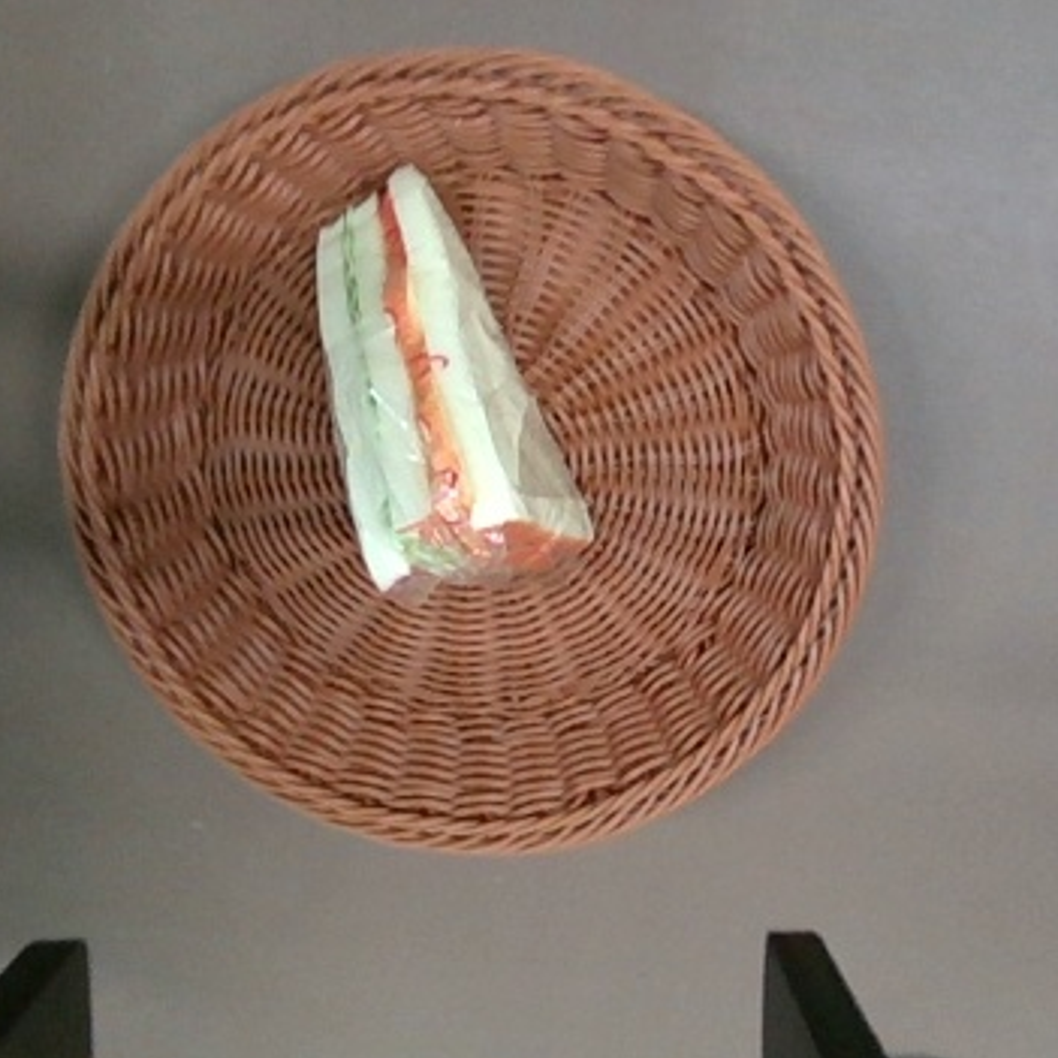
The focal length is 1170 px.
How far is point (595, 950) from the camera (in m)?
0.523
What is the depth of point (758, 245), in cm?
39.2
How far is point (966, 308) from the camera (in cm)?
44.7
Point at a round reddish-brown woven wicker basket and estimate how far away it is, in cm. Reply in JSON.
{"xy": [676, 604], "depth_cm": 46.9}
